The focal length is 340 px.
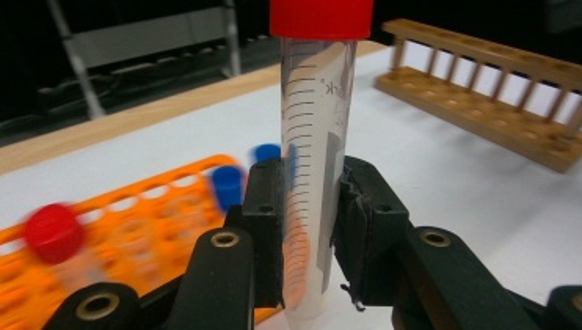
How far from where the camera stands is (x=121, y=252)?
0.650 feet

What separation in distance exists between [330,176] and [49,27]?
211.7 centimetres

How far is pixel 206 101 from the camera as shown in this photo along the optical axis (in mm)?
489

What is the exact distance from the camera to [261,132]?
388mm

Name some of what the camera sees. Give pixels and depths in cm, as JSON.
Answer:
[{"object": "wooden rack", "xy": [494, 104], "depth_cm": 41.2}, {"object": "red cap", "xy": [322, 11], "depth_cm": 6.0}]

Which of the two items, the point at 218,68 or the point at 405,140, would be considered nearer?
the point at 405,140

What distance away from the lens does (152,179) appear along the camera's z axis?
248 mm

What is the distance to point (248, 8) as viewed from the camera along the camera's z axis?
2.259 metres

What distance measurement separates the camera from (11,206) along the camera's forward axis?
29.1 cm

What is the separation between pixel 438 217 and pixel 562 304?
0.799ft

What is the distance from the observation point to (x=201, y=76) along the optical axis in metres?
1.975

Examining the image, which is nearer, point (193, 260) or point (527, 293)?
point (193, 260)

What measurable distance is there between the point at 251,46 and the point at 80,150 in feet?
7.073

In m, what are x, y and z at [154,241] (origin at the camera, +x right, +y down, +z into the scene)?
(-0.084, 0.047, 0.204)

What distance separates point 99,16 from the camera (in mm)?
1632

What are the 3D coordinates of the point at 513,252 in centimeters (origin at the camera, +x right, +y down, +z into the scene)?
(16.8, 6.6, 26.0)

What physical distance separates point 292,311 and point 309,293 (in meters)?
0.010

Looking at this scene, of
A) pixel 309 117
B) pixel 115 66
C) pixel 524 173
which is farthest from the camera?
pixel 115 66
